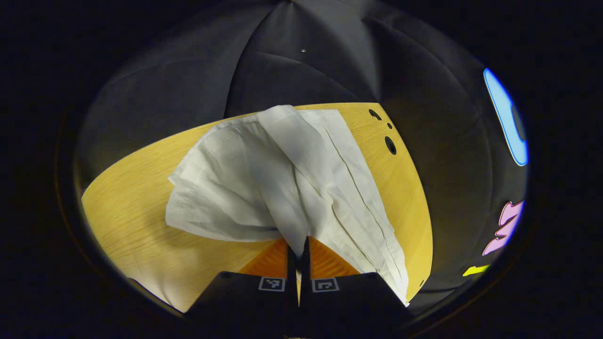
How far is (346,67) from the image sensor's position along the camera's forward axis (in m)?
0.329

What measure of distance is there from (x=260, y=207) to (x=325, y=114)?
19.5 centimetres

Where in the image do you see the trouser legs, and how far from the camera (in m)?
(282, 179), 0.155 m

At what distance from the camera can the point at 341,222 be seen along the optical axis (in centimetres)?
17.8

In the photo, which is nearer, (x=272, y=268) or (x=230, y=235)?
(x=272, y=268)

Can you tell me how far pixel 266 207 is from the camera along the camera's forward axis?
138mm

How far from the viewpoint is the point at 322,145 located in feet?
0.660

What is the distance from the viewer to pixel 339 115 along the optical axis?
25.4cm

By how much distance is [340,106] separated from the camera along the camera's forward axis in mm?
277

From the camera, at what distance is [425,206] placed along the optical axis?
0.389m

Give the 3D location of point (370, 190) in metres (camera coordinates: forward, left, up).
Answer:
(0.231, -0.116, -0.035)

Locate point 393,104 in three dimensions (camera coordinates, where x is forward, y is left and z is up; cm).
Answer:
(37.5, -29.8, 25.1)

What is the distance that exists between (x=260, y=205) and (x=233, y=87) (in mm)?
393

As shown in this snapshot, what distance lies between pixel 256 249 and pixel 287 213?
1.99 inches

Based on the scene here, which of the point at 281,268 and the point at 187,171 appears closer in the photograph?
the point at 281,268

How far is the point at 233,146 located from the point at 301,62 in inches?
15.33

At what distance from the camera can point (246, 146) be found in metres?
0.145
